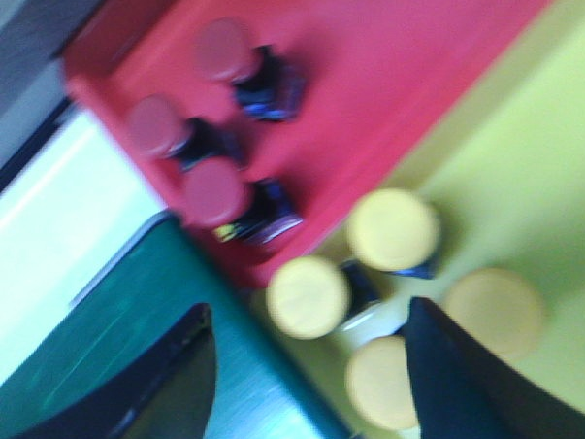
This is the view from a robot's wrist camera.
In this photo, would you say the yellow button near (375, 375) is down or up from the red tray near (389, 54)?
down
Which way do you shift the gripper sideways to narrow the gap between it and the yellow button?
right
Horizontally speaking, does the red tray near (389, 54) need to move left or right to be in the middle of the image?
left
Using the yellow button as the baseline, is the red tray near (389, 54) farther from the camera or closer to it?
farther
